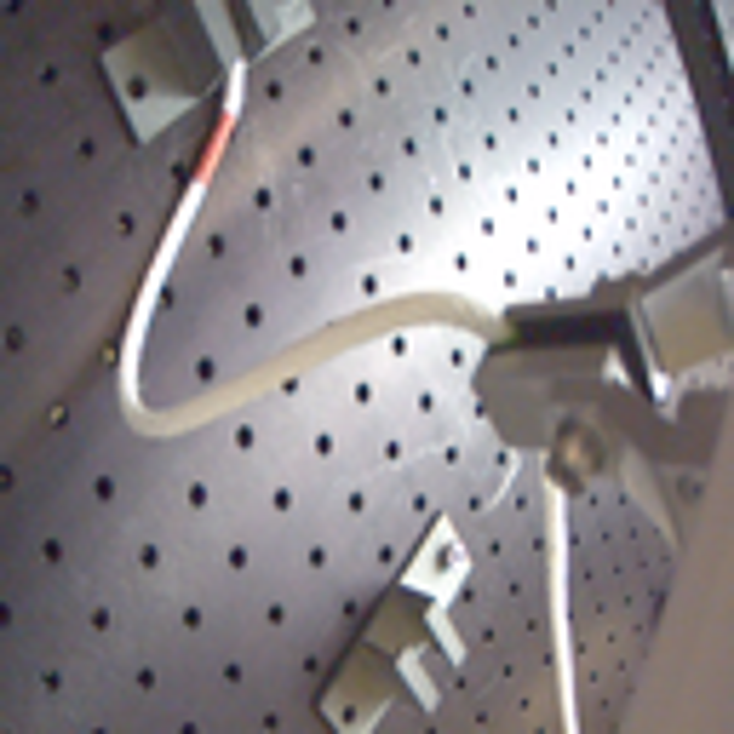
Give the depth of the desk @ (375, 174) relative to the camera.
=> 26.2 centimetres
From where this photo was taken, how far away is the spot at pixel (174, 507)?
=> 21.0 centimetres
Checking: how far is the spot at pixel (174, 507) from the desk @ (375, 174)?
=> 13.7 centimetres
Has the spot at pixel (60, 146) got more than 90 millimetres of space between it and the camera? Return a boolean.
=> true
